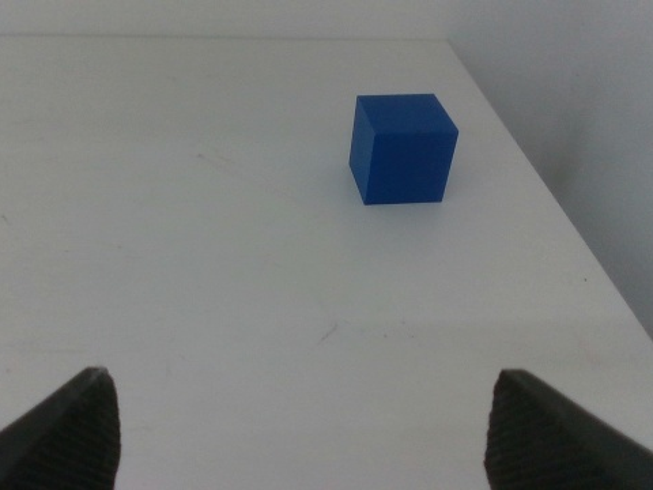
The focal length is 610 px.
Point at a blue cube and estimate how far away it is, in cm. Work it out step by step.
Pixel: (403, 144)
Endpoints: (404, 95), (404, 202)
Span in the image = 202 - 95 = 107 px
Physical span ≈ 6.6 cm
Distance = focal length × physical span / span in the image = 610 × 6.6 / 107 = 37.6 cm
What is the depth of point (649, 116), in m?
0.504
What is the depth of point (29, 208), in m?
0.375
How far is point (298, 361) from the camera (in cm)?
28.7
